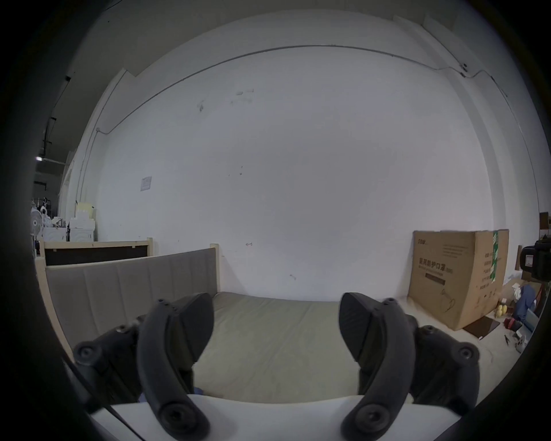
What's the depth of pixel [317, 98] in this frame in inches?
44.4
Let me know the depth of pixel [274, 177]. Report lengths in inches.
46.2
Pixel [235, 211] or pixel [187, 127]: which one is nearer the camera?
pixel [235, 211]
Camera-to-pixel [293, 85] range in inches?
46.6
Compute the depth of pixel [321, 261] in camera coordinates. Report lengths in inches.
41.9
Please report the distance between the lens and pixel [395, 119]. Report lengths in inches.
37.6
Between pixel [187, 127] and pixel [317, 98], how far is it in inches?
53.0
